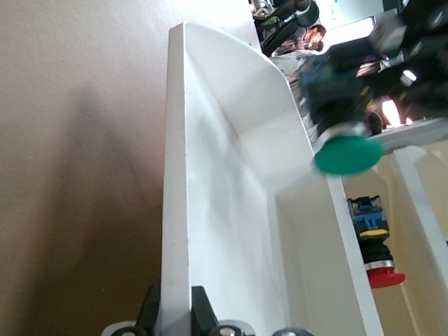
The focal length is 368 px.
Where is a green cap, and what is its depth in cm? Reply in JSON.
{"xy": [350, 152], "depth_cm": 26.2}
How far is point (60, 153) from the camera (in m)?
0.23
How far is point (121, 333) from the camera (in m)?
0.12
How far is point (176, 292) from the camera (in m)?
0.14
